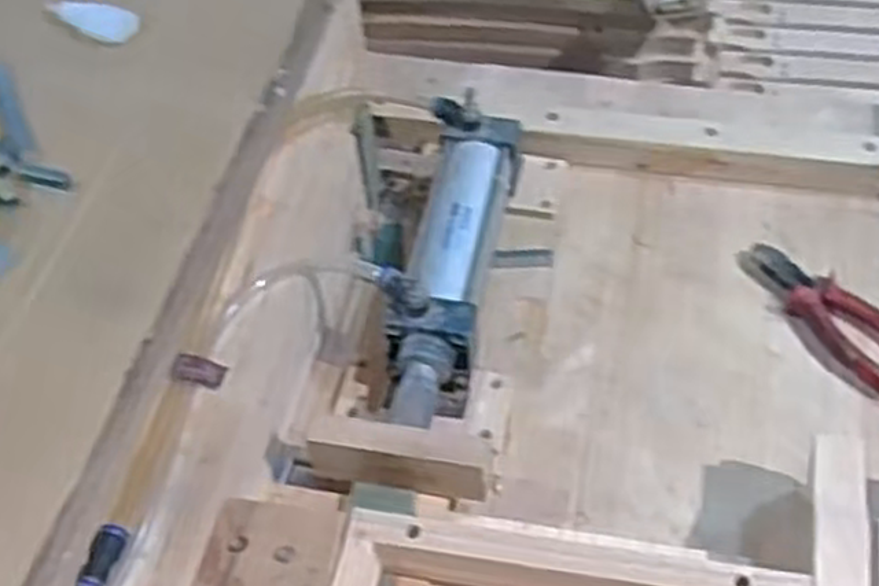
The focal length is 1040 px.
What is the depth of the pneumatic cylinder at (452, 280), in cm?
77.8
